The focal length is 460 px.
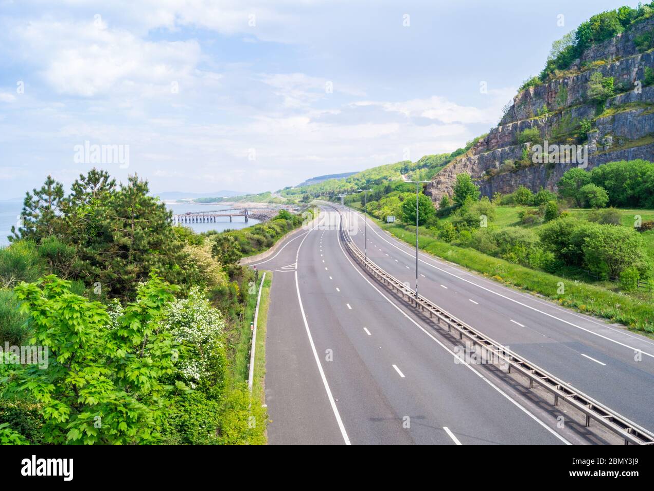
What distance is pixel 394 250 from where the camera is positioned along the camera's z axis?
6644cm

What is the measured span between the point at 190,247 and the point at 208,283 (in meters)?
3.70

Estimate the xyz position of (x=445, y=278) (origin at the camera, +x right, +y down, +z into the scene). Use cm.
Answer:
(1164, 324, 4477)

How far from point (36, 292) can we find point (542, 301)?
34322mm

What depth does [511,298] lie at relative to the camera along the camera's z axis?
35.7 meters

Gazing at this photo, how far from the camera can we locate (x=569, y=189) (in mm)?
73387

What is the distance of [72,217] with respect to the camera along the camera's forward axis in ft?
86.8

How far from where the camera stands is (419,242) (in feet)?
243

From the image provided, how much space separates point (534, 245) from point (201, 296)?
4169 cm

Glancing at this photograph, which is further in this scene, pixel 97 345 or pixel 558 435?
pixel 558 435

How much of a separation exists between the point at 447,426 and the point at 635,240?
109 ft

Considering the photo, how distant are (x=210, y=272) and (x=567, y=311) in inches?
979

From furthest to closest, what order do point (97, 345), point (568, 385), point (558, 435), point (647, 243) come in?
point (647, 243) > point (568, 385) > point (558, 435) > point (97, 345)

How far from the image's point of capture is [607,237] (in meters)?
39.6

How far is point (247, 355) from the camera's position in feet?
73.7

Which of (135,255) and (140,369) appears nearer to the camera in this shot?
(140,369)

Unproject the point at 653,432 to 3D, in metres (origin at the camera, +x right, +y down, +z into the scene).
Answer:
(10.18, 5.83, 14.16)

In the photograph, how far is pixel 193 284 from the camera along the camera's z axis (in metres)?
27.5

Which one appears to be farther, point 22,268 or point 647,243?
point 647,243

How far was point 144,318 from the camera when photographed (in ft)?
31.1

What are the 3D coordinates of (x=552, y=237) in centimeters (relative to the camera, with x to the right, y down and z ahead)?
(2350, -80, 4739)

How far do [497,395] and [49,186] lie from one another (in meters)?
25.8

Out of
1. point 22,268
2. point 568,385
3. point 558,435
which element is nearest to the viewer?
point 558,435
